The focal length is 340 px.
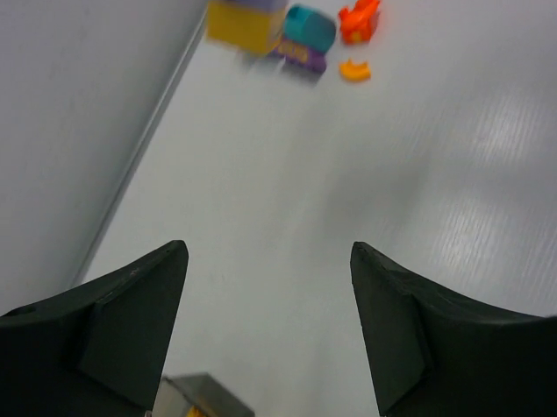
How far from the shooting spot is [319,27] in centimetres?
39.2

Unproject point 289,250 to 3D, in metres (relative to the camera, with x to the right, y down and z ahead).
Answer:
(0.011, 0.045, 0.366)

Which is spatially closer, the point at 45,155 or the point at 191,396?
the point at 191,396

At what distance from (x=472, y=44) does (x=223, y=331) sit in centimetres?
39.5

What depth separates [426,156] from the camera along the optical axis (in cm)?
32.8

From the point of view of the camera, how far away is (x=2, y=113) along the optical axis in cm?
43.1

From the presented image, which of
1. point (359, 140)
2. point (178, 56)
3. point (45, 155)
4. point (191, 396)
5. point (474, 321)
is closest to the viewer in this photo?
point (474, 321)

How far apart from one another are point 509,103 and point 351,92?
0.15 m

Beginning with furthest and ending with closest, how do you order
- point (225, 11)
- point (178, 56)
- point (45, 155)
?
point (178, 56)
point (45, 155)
point (225, 11)

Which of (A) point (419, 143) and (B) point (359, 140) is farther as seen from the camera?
(B) point (359, 140)

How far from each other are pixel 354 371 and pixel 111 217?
41.5 centimetres

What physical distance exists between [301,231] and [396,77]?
196 millimetres

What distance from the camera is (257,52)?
0.17 meters

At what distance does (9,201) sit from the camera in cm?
46.2

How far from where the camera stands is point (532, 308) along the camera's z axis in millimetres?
256

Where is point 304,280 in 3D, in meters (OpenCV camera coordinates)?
(0.027, 0.073, 0.348)

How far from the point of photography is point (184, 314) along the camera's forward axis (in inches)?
15.92

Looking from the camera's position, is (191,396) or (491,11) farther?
(491,11)

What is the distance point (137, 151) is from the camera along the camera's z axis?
55.9 centimetres

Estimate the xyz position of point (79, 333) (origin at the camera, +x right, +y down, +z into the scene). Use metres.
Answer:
(-0.043, 0.027, 0.074)

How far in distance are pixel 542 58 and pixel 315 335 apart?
12.94 inches

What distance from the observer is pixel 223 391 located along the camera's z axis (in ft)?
1.14

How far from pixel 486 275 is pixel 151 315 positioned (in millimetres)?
269
